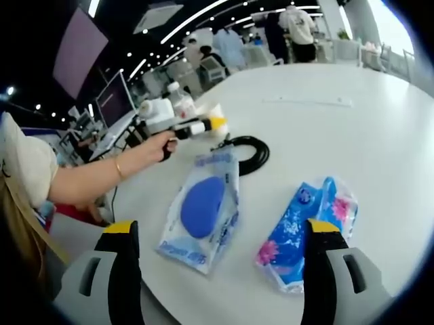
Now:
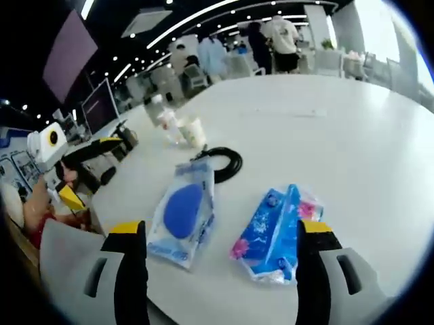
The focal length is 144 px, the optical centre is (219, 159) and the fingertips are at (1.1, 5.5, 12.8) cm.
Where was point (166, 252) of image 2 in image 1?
[181, 253]
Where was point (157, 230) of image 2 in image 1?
[173, 228]
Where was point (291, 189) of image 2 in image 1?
[328, 183]
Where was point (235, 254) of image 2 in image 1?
[262, 259]
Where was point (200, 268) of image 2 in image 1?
[220, 274]
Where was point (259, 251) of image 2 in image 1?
[290, 256]
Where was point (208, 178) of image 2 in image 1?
[232, 170]
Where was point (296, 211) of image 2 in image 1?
[331, 209]
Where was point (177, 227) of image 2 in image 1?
[195, 225]
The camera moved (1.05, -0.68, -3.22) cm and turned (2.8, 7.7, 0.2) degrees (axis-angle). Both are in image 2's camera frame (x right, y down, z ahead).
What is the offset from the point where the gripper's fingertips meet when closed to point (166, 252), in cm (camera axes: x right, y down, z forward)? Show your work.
Same point in image 1: (181, 253)
Lens distortion: too large to triangulate
Estimated depth ≈ 18.9 cm
Right of the camera ≈ -8.8 cm
Down from the camera ≈ 15.2 cm
From the fingertips = (right, down, depth) − fingertips = (-8.8, 15.2, 18.9) − (1.1, 5.5, 12.8) = (-9.9, 9.7, 6.1) cm
Between the fingers? no
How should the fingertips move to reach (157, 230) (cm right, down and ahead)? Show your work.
Same point in image 1: (173, 228)
Lens distortion: too large to triangulate
Estimated depth ≈ 23.2 cm
Right of the camera ≈ -11.8 cm
Down from the camera ≈ 13.5 cm
From the fingertips = (right, down, depth) − fingertips = (-11.8, 13.5, 23.2) − (1.1, 5.5, 12.8) = (-12.9, 8.0, 10.4) cm
Between the fingers? no
